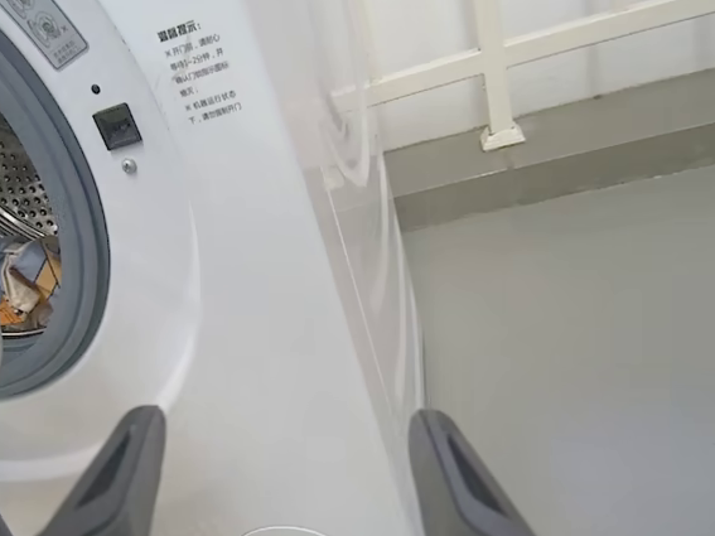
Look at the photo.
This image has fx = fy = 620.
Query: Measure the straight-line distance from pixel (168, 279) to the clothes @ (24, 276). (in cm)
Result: 19.4 cm
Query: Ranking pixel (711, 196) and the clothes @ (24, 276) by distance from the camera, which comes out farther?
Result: pixel (711, 196)
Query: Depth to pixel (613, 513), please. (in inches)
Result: 21.7 in
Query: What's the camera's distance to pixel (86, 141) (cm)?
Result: 33.1 cm
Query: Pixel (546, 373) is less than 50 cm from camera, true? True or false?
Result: false
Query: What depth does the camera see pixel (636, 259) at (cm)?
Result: 87.9 cm
